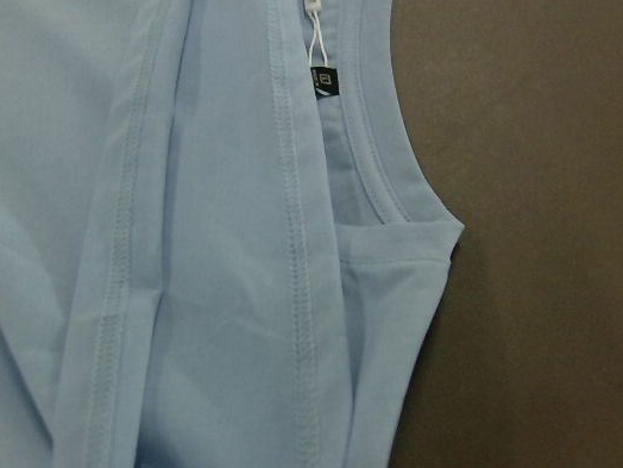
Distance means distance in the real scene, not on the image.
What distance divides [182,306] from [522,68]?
182 mm

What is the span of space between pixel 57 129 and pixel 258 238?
11.8 centimetres

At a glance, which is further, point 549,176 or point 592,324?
point 549,176

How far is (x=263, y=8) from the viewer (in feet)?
0.907

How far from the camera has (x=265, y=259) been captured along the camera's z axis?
0.223 m

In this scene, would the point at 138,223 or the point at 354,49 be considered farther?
the point at 354,49

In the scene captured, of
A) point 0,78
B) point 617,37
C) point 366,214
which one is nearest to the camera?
point 366,214

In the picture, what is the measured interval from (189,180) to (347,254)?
0.078 m

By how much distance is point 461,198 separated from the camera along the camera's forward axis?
22.7cm

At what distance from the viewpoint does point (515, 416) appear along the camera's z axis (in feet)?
0.629

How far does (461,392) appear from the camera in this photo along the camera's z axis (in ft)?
0.643

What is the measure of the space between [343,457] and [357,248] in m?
0.079

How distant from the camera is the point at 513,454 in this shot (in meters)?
0.187

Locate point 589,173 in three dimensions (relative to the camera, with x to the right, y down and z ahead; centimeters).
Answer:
(11.2, -2.5, 22.6)

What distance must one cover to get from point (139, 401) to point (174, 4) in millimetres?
202

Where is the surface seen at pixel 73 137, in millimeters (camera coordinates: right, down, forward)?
(-114, -46, 258)

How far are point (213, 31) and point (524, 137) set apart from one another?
0.158 metres

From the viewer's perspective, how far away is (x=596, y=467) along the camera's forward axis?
0.183 m

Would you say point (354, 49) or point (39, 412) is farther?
point (354, 49)

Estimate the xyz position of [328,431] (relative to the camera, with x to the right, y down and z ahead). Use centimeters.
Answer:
(0.6, 6.7, 18.8)

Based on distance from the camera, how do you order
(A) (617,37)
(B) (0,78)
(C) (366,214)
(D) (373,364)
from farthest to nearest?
(B) (0,78), (A) (617,37), (C) (366,214), (D) (373,364)

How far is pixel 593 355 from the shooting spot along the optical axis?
0.197 m

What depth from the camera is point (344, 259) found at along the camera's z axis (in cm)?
22.0
